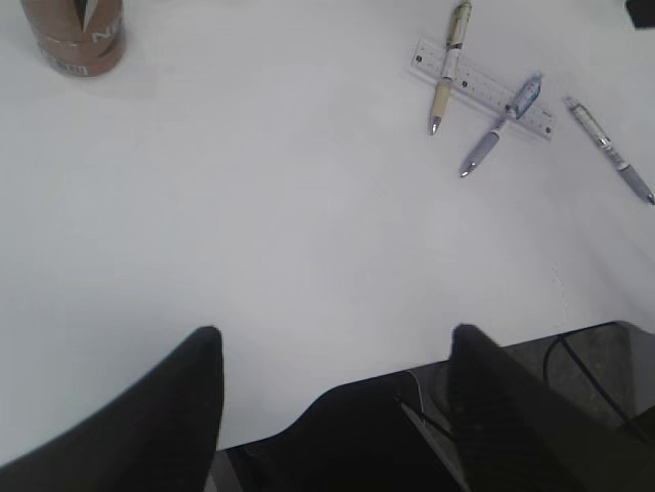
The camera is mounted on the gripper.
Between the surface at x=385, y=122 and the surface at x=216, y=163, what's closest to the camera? surface at x=216, y=163
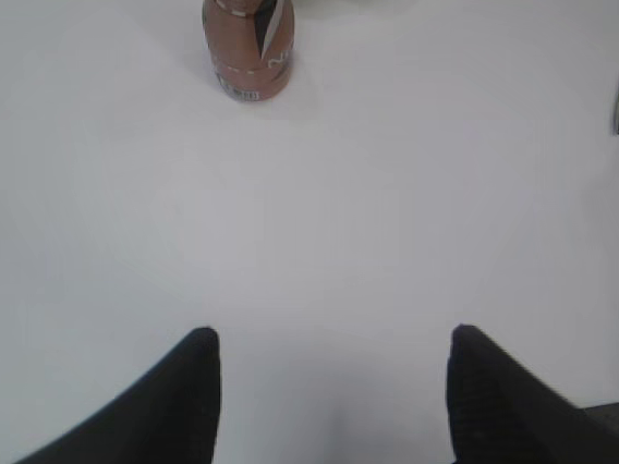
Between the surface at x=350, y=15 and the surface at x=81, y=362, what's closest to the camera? surface at x=81, y=362
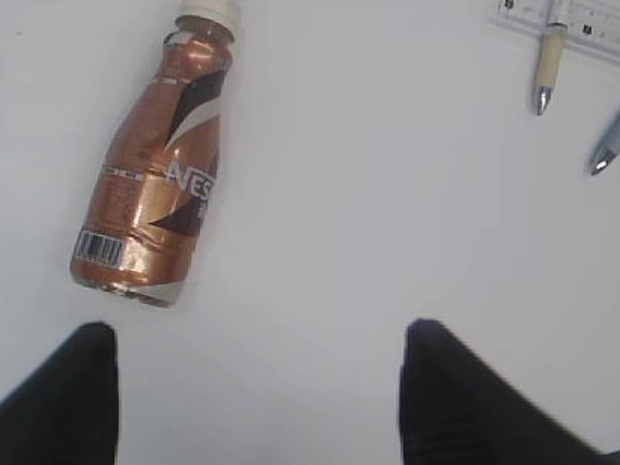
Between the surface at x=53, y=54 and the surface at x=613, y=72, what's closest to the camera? surface at x=53, y=54
